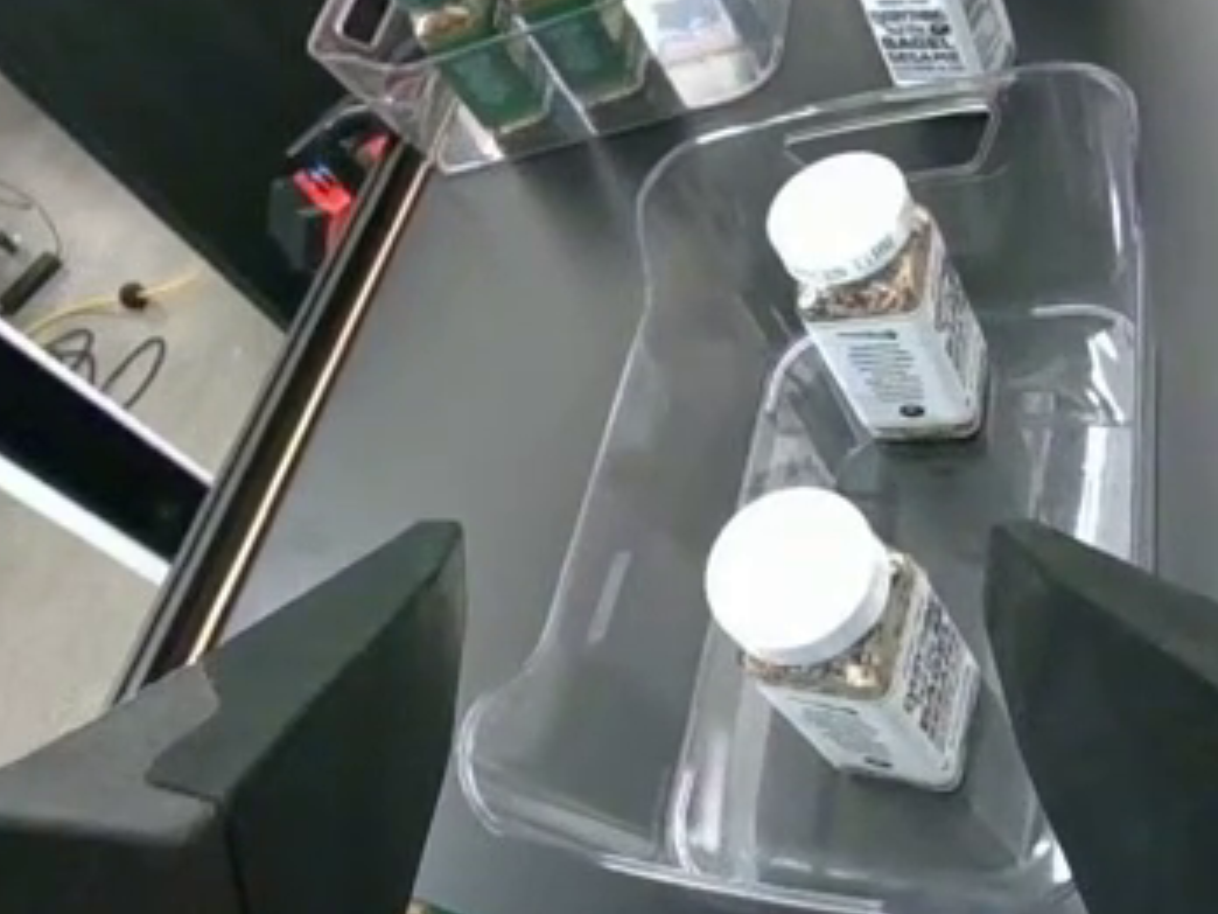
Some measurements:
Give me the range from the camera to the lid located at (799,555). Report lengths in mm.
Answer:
about 287 mm
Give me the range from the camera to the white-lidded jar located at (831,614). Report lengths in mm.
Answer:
about 275 mm
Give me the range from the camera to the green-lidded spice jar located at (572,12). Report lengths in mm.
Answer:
about 594 mm
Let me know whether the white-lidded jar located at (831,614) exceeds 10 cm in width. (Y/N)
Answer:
N
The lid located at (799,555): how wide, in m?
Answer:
about 0.04 m
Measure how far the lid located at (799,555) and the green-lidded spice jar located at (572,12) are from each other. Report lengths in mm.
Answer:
about 393 mm
